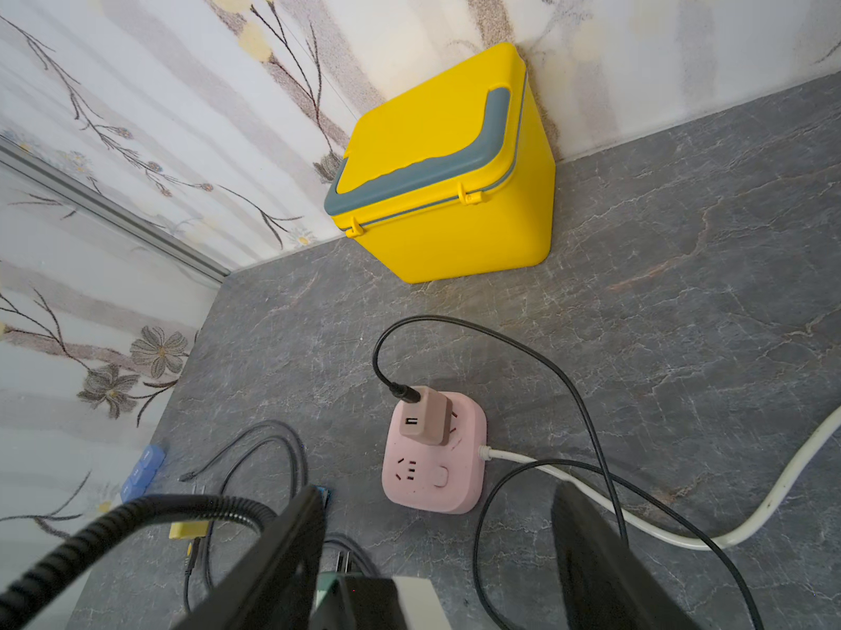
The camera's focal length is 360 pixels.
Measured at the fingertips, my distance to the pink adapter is 24.2 centimetres.
